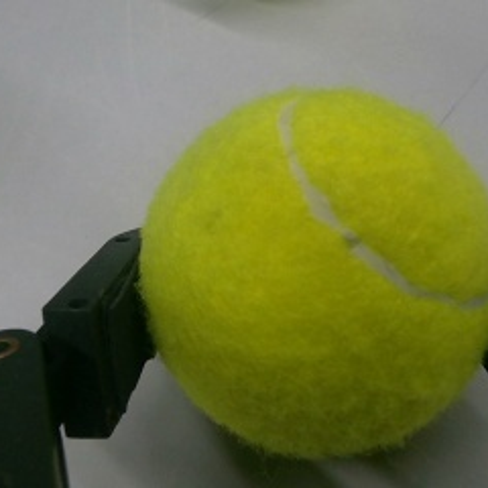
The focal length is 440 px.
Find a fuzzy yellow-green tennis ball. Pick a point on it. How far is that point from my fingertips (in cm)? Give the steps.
Where the fingertips would meet: at (306, 269), depth ≈ 11.2 cm
Fuzzy yellow-green tennis ball: at (322, 253), depth ≈ 5.3 cm
Forward = object depth − fingertip depth = 5.3 − 11.2 = -5.9 cm
Right of the fingertips ≈ -0.3 cm
Down from the fingertips ≈ -0.5 cm
Distance = √(forward² + right² + down²) = √((-5.9)² + (-0.3)² + (-0.5)²) = 5.9 cm
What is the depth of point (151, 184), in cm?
14.7
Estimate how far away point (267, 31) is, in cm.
19.4
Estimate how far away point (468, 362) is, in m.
0.063
